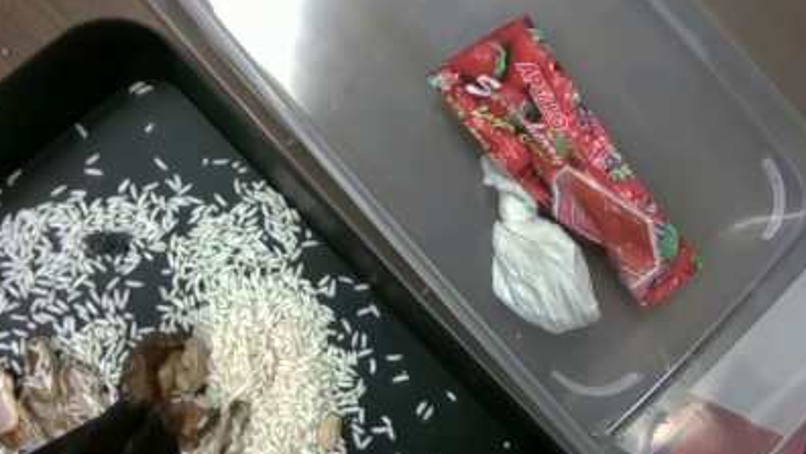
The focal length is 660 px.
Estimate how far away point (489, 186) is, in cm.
28.7
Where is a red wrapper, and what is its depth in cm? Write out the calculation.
Position in the image: (505, 86)
Endpoints: (474, 44), (672, 291)
Span in the image = √((672 − 474)² + (291 − 44)²) = 317 px
Physical span ≈ 13.4 cm
Distance = focal length × physical span ÷ span in the image = 660 × 13.4 ÷ 317 = 27.9 cm
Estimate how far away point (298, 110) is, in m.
0.278
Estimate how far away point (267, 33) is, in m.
0.284
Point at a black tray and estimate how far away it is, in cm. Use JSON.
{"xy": [13, 129], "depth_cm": 24.6}
